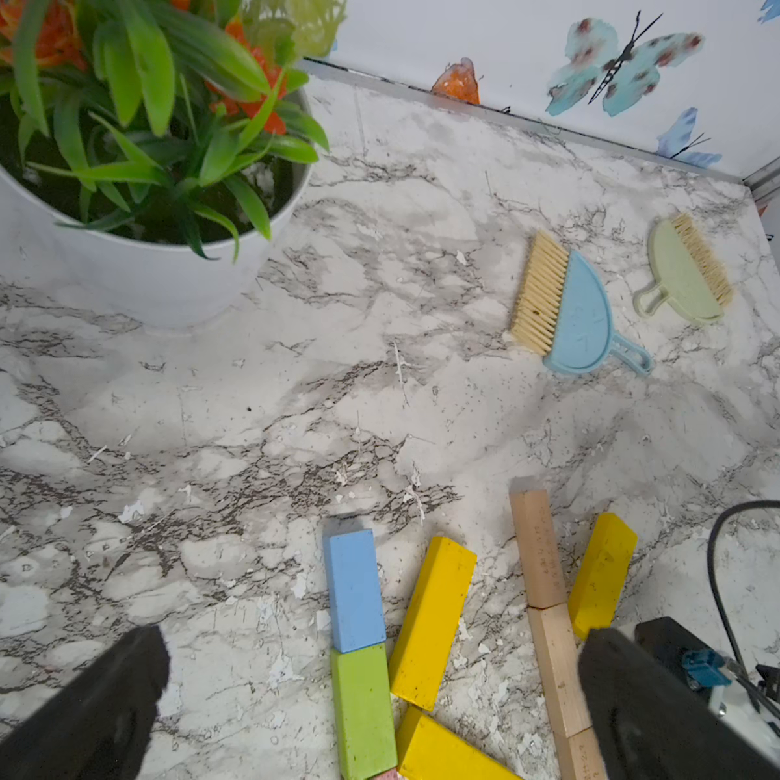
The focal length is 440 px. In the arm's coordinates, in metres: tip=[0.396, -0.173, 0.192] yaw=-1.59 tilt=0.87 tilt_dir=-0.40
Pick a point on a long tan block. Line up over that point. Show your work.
Long tan block: pixel (530, 505)
Spot straight below the gripper: (246, 587)
Error right in the image ≈ 0.195 m
Error up in the image ≈ 0.048 m
Image right, in the arm's axes = (cos(yaw), sin(yaw)) = (cos(-1.59), sin(-1.59)) = (-0.019, -1.000)
Image up, in the arm's axes = (-sin(yaw), cos(yaw)) = (1.000, -0.019)
Move = error right × image right + error up × image up = 0.195 × (-0.019, -1.000) + 0.048 × (1.000, -0.019) = (0.044, -0.196) m
Target = tip + move = (0.396, -0.173) + (0.044, -0.196) = (0.440, -0.369) m
Length of the move = √(0.044² + (-0.196)²) = 0.201 m
Lined up before moving (within 0.02 m)? 0.201 ≥ 0.02, so no
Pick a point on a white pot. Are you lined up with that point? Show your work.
White pot: pixel (158, 283)
Spot straight below the gripper: (246, 587)
Error right in the image ≈ -0.060 m
Error up in the image ≈ 0.118 m
Image right, in the arm's axes = (cos(yaw), sin(yaw)) = (cos(-1.59), sin(-1.59)) = (-0.019, -1.000)
Image up, in the arm's axes = (-sin(yaw), cos(yaw)) = (1.000, -0.019)
Move = error right × image right + error up × image up = -0.060 × (-0.019, -1.000) + 0.118 × (1.000, -0.019) = (0.119, 0.058) m
Target = tip + move = (0.396, -0.173) + (0.119, 0.058) = (0.515, -0.115) m
Length of the move = √(0.119² + 0.058²) = 0.132 m
Lined up (within 0.02 m)? 0.132 ≥ 0.02, so no
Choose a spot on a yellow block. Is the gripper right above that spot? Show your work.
Yellow block: pixel (426, 637)
Spot straight below the gripper: (246, 587)
Error right in the image ≈ 0.107 m
Error up in the image ≈ -0.028 m
Image right, in the arm's axes = (cos(yaw), sin(yaw)) = (cos(-1.59), sin(-1.59)) = (-0.019, -1.000)
Image up, in the arm's axes = (-sin(yaw), cos(yaw)) = (1.000, -0.019)
Move = error right × image right + error up × image up = 0.107 × (-0.019, -1.000) + (-0.028) × (1.000, -0.019) = (-0.030, -0.106) m
Target = tip + move = (0.396, -0.173) + (-0.030, -0.106) = (0.366, -0.279) m
Length of the move = √((-0.030)² + (-0.106)²) = 0.110 m
Lined up (within 0.02 m)? 0.110 ≥ 0.02, so no
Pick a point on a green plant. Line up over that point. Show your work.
Green plant: pixel (166, 166)
Spot straight below the gripper: (246, 587)
Error right in the image ≈ -0.057 m
Error up in the image ≈ 0.125 m
Image right, in the arm's axes = (cos(yaw), sin(yaw)) = (cos(-1.59), sin(-1.59)) = (-0.019, -1.000)
Image up, in the arm's axes = (-sin(yaw), cos(yaw)) = (1.000, -0.019)
Move = error right × image right + error up × image up = -0.057 × (-0.019, -1.000) + 0.125 × (1.000, -0.019) = (0.126, 0.055) m
Target = tip + move = (0.396, -0.173) + (0.126, 0.055) = (0.522, -0.118) m
Length of the move = √(0.126² + 0.055²) = 0.137 m
Lined up before moving (within 0.02 m)? 0.137 ≥ 0.02, so no
